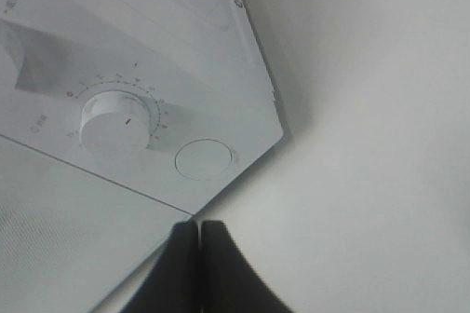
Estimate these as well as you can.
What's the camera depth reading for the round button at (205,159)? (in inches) 11.3 inches
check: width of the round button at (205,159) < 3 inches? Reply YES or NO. YES
